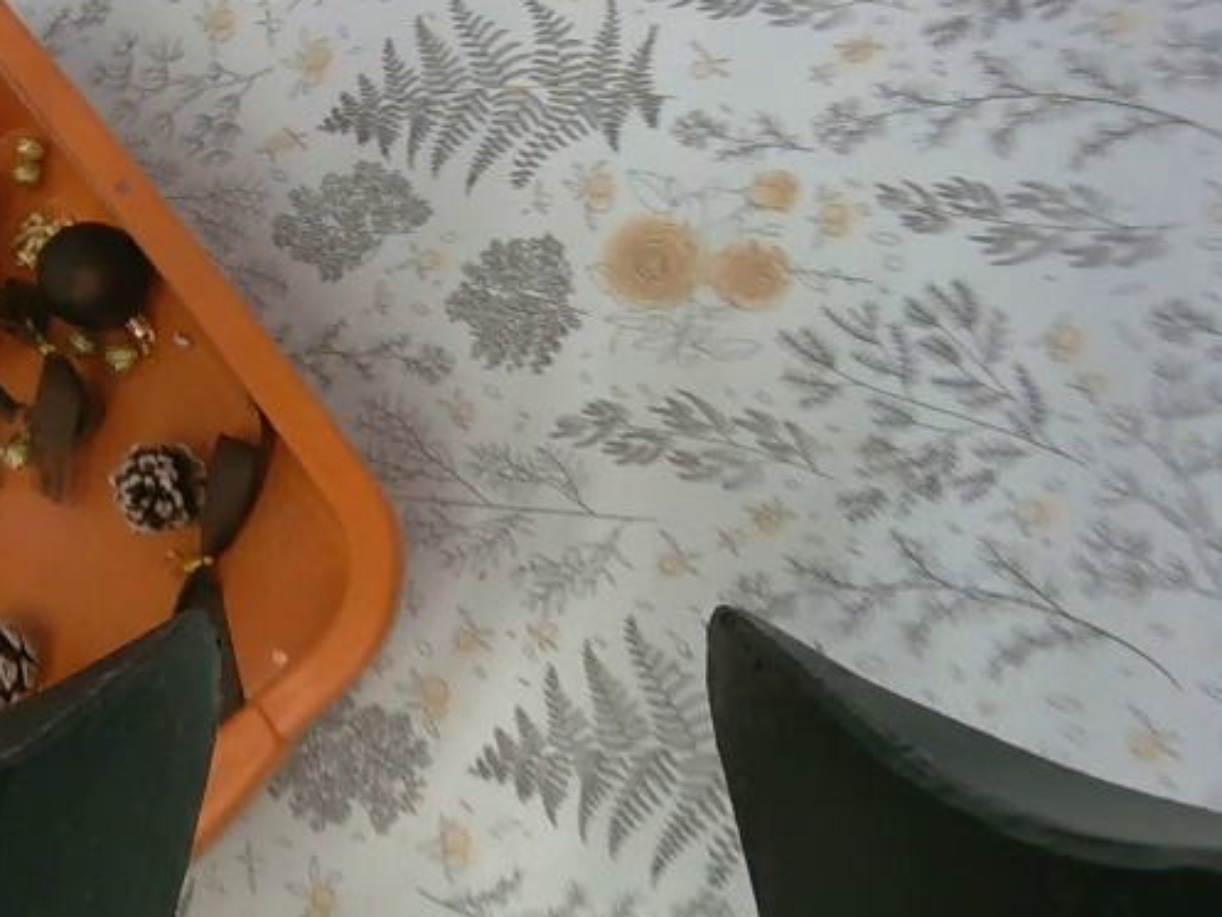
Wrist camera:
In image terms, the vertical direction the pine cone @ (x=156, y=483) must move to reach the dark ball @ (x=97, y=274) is up.
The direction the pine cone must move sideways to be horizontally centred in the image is right.
